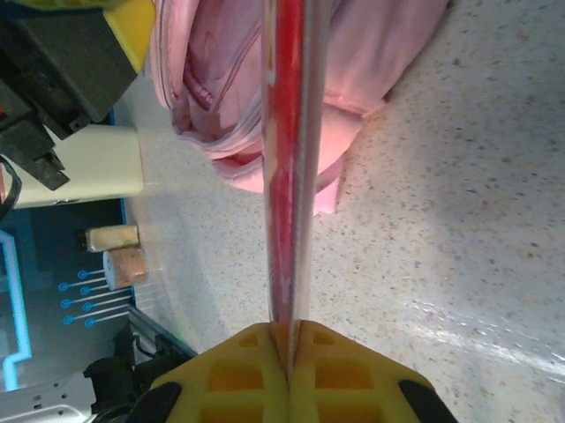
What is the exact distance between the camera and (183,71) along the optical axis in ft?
0.839

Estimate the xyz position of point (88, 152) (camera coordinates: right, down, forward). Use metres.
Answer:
(-0.320, -0.104, 0.563)

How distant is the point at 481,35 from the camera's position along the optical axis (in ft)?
0.557

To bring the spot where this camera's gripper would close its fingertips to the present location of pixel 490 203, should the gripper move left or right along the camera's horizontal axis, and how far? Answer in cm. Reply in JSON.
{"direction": "right", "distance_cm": 10.4}

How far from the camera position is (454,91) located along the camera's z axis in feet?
0.601

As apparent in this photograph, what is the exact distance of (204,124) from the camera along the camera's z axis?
0.273 m

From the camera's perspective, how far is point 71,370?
74.6cm

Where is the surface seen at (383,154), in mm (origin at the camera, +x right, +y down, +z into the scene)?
(64, -39, 222)

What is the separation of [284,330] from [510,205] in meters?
0.148

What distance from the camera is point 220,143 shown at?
24.6 centimetres

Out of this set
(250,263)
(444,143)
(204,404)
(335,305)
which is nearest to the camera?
(204,404)

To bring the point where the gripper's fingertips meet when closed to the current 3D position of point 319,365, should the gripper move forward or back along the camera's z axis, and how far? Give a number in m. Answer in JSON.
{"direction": "back", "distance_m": 0.023}

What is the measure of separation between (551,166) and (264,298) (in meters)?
0.264

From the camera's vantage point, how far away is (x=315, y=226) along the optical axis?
0.919 ft

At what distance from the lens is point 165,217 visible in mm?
551

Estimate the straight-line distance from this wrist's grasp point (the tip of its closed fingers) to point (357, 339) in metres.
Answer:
0.182

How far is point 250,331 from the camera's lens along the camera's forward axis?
0.275ft

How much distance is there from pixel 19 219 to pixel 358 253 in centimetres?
73.8

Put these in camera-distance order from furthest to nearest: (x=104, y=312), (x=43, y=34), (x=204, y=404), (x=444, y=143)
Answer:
(x=104, y=312) → (x=444, y=143) → (x=43, y=34) → (x=204, y=404)

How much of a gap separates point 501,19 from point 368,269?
6.28 inches

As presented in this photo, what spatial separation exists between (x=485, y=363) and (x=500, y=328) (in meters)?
0.023

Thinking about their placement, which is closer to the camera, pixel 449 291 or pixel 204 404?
pixel 204 404

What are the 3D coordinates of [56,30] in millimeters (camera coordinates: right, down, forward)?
(-98, -80, 147)

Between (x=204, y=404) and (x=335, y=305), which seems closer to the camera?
(x=204, y=404)

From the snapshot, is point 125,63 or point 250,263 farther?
point 250,263

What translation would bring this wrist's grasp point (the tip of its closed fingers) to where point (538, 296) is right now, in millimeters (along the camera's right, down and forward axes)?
(120, 4, 70)

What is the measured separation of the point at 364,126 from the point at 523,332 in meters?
0.148
